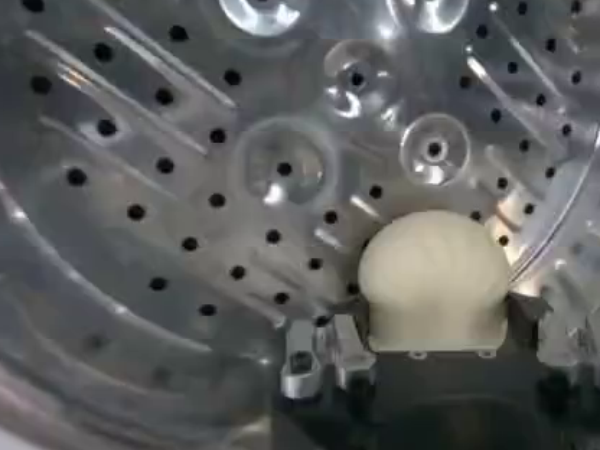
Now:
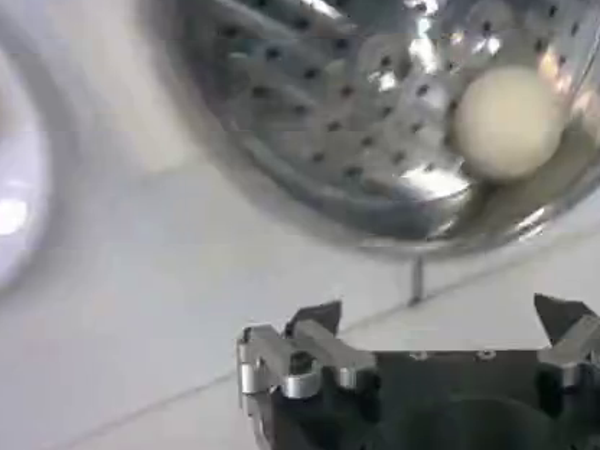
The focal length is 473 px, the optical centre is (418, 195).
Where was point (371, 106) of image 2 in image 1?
[251, 224]
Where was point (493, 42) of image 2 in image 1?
[440, 170]
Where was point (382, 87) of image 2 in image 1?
[273, 202]
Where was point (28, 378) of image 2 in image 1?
out of view
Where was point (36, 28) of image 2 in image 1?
out of view
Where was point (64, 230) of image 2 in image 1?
out of view
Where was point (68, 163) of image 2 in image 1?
out of view
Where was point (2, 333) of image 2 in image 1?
out of view
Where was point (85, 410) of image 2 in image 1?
out of view
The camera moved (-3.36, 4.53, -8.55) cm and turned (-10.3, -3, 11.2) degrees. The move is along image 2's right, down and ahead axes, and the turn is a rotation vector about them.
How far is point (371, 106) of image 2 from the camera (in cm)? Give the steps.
Match in image 1: (251, 224)
Lens distortion: small
Corrected for the turn = (251, 224) rotated by (10.3, 3, -11.2) degrees = (279, 169)
Disparity in x = 279 - 371 = -92 px
Pixels from centre = 279 - 418 = -139 px
Depth = (focal length * move right - pixels from centre * move ahead) / disparity = (473 * (-3.36) - (-139) * (-8.55)) / (-92) = (-1589.28 - 1188.45) / (-92) = -2777.73 / (-92) = 30.2 cm
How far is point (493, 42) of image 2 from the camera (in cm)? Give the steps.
Match in image 1: (440, 170)
Lens distortion: small
Corrected for the turn = (440, 170) rotated by (10.3, 3, -11.2) degrees = (452, 77)
Disparity in x = 452 - 493 = -41 px
Pixels from centre = 452 - 418 = 34 px
Depth = (focal length * move right - pixels from centre * move ahead) / disparity = (473 * (-3.36) - 34 * (-8.55)) / (-41) = (-1589.28 - (-290.7)) / (-41) = -1298.58 / (-41) = 31.7 cm
